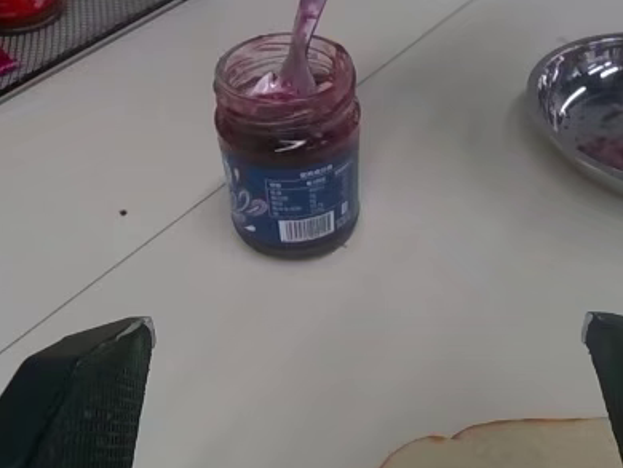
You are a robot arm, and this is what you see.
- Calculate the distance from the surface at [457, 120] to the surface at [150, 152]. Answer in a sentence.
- It's about 16.6 cm.
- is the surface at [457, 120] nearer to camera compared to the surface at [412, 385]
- Nope.
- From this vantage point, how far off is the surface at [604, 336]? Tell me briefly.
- 9.5 cm from the camera.
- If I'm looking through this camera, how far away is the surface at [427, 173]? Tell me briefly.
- 31.8 cm.
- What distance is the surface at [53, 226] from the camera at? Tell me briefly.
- 30.4 cm from the camera.
